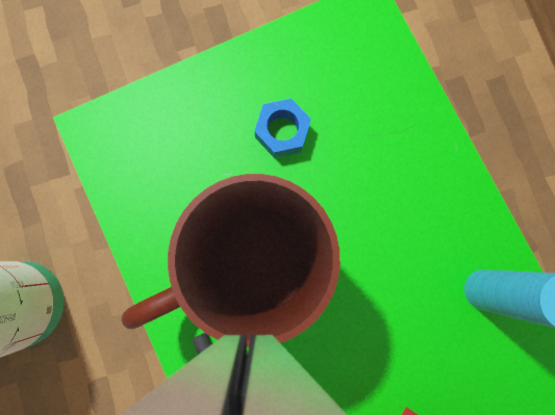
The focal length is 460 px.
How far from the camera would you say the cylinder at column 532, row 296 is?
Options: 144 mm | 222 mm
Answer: 222 mm
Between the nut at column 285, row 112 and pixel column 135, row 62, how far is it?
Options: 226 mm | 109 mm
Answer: 109 mm
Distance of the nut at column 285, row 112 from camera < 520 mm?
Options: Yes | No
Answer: Yes
